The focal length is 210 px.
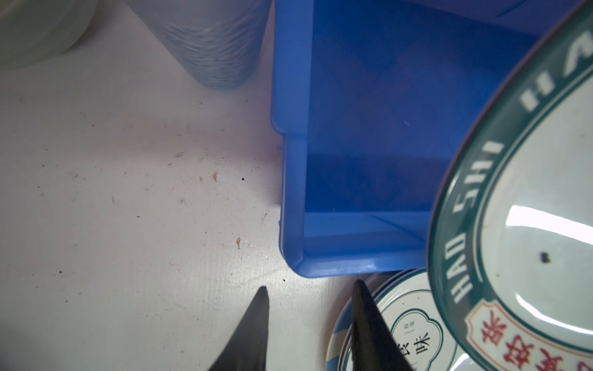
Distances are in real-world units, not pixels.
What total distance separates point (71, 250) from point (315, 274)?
205 mm

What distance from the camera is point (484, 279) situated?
0.338ft

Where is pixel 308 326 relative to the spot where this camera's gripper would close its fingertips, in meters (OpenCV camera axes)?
(0.012, 0.097, 0.135)

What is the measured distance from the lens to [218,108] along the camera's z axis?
19.0cm

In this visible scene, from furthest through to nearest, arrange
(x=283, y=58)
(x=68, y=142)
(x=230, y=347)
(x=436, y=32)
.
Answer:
(x=436, y=32), (x=68, y=142), (x=283, y=58), (x=230, y=347)

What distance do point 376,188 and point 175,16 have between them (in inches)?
8.16

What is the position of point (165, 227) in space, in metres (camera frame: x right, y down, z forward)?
(-0.120, 0.038, 0.188)

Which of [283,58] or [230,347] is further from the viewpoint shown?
[283,58]

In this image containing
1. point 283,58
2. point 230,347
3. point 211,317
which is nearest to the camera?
point 230,347

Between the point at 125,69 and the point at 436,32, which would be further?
the point at 436,32

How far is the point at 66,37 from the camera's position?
0.136 metres

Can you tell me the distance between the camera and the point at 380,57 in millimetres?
217

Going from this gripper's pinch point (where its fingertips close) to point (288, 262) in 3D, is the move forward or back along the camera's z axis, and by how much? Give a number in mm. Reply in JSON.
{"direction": "forward", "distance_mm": 23}

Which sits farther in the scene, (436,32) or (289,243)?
(436,32)

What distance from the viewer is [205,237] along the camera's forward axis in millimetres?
196

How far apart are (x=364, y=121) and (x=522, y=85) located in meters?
0.153

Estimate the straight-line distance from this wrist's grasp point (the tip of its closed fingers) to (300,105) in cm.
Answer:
9.1

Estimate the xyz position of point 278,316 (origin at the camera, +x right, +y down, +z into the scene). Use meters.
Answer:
(-0.021, 0.133, 0.220)

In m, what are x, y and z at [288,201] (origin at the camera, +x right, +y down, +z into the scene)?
(-0.005, 0.010, 0.114)

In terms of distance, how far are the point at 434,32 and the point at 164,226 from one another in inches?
13.27

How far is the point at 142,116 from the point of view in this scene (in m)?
0.177

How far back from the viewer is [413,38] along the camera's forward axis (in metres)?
0.225

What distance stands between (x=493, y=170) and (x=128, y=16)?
0.857 feet

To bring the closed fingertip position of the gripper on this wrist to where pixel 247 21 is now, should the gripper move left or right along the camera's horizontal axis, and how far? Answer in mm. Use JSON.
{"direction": "left", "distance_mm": 23}

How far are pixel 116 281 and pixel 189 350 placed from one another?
0.301 feet

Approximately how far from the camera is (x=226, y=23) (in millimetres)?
93

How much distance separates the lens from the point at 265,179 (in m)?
0.205
